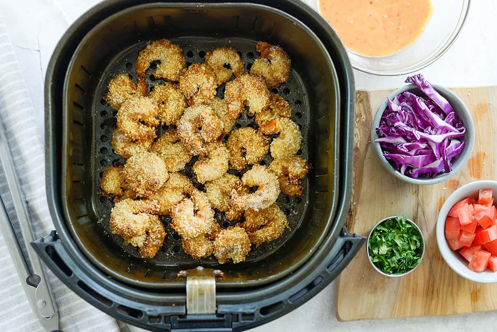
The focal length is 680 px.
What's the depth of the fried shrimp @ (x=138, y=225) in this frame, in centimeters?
approximately 65.5 cm

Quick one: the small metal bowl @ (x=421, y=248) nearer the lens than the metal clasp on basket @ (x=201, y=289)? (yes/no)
no

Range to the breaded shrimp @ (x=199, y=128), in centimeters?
approximately 67.5 cm

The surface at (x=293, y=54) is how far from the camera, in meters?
approximately 0.696 m

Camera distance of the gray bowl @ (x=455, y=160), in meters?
approximately 0.689 m

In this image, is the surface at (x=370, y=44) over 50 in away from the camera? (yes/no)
no

